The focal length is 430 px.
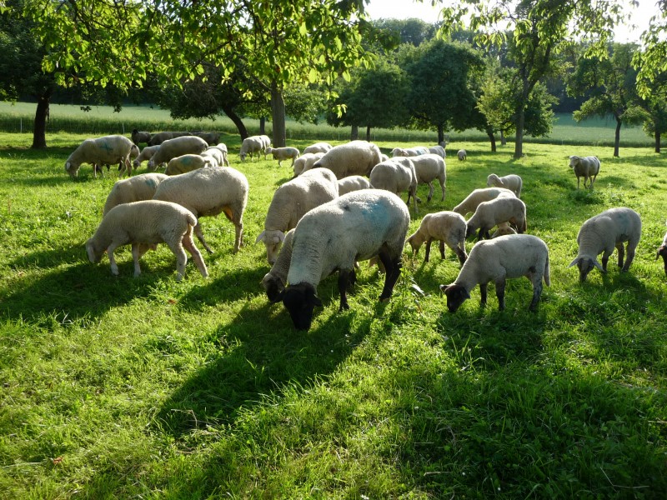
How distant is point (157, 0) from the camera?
225 inches

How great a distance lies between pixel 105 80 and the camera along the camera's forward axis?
8211mm

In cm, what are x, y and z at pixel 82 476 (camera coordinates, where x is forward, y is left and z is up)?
(324, 187, -169)

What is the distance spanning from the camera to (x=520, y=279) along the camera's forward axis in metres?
7.39

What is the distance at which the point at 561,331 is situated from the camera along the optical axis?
17.6 feet

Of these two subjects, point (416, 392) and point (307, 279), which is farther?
point (307, 279)

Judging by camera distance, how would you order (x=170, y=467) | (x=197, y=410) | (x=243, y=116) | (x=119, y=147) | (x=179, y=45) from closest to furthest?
(x=170, y=467) → (x=197, y=410) → (x=179, y=45) → (x=119, y=147) → (x=243, y=116)

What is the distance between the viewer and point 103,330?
17.3ft

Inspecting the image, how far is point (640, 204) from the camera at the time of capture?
1312cm

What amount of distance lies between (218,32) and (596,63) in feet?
140

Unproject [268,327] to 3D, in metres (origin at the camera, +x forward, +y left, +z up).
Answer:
(5.45, 0.81, -0.98)

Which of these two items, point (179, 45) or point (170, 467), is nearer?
point (170, 467)

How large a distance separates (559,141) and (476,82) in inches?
904

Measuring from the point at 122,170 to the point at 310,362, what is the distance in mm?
14606

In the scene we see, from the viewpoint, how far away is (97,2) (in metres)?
8.16

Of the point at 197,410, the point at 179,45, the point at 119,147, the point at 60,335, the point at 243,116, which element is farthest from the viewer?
the point at 243,116

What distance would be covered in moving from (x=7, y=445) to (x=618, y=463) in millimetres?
4695

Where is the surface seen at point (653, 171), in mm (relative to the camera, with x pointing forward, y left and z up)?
(23031, -16987, 4186)

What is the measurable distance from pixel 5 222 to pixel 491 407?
947 cm

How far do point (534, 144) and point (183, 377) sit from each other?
187ft

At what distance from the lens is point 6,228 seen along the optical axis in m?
8.34

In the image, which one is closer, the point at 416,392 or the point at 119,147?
the point at 416,392

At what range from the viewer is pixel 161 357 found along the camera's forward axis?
15.6 feet
